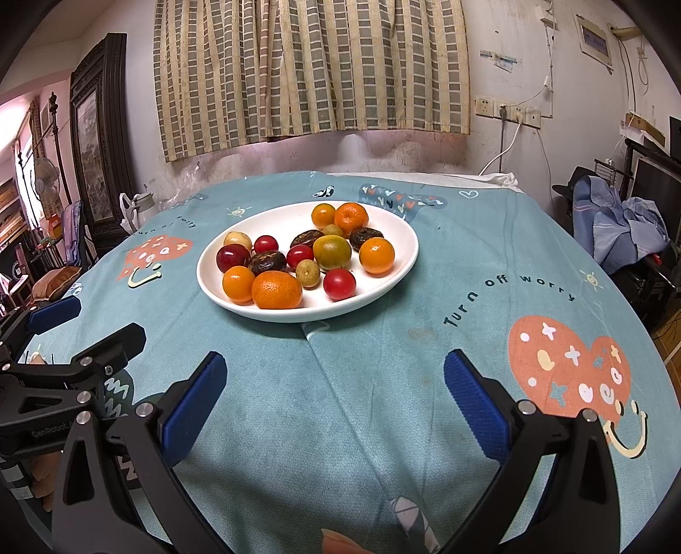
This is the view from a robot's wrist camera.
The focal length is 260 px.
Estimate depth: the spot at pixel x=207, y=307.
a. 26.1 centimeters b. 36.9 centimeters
a
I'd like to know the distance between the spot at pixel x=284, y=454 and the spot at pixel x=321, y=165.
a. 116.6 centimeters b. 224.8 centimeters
a
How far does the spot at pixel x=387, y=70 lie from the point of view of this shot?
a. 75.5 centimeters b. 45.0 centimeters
a
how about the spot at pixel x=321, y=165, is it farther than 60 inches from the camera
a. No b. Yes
a
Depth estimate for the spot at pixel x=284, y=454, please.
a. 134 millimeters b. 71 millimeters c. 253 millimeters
a
